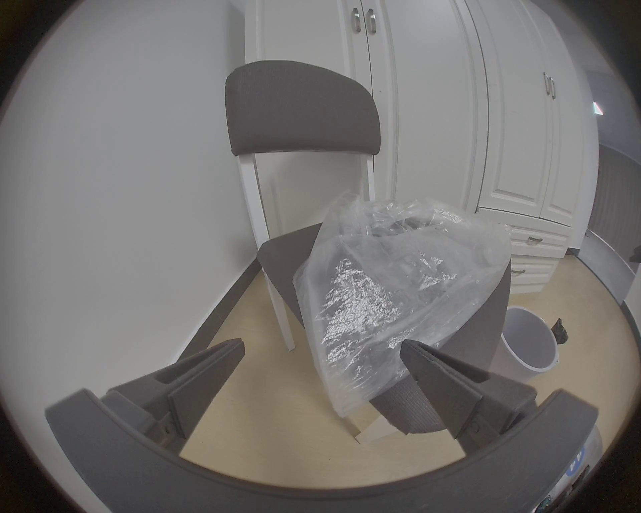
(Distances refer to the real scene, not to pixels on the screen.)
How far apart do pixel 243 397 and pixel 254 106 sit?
730mm

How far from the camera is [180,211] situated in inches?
18.65

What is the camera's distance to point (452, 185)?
18.24 inches

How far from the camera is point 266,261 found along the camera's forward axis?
279 mm

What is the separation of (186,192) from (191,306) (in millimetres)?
404

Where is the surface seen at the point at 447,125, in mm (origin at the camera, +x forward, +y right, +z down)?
(370, 391, -406)

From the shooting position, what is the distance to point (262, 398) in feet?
1.38

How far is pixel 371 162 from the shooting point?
1.465 ft

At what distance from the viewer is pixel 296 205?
0.60 metres

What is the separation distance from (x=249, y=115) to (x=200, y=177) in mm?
466

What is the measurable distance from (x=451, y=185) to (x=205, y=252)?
923mm

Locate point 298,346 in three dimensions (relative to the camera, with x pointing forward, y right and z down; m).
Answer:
(0.583, -0.078, 0.324)

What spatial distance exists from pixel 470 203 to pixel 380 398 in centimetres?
68.8

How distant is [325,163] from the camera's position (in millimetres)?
511

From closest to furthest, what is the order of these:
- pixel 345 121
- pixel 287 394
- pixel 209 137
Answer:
pixel 345 121 < pixel 287 394 < pixel 209 137

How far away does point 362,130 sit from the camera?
36.5cm

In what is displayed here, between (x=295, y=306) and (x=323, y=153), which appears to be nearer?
(x=295, y=306)

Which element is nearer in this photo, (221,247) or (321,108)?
(321,108)

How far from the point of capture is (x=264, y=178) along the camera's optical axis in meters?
0.57

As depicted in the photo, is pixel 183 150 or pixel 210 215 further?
pixel 210 215

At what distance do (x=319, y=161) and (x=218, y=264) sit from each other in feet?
1.89

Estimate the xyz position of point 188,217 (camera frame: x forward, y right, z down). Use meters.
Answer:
(0.513, -0.462, -0.141)

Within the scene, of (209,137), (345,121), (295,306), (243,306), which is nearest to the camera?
(295,306)
